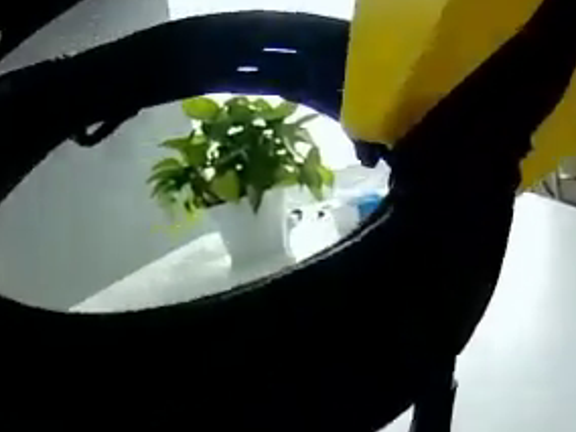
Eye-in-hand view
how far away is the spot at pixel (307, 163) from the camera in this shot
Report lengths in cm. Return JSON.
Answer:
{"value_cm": 84.1}
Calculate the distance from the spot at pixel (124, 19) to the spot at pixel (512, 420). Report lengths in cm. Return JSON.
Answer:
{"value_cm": 263.0}
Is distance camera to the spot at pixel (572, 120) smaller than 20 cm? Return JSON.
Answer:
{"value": true}
